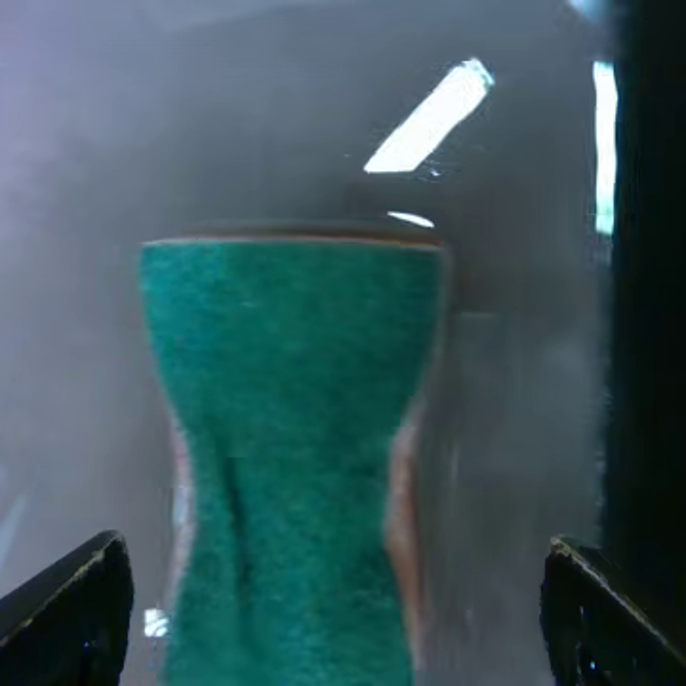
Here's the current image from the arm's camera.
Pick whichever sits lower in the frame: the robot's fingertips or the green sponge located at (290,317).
The robot's fingertips.
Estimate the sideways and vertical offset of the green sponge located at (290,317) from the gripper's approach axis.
Left 0.8 centimeters and up 3.0 centimeters.
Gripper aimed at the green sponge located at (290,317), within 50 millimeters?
Yes.
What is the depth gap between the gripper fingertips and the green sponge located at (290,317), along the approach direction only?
2.8 centimeters.
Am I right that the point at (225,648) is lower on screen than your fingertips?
Yes.
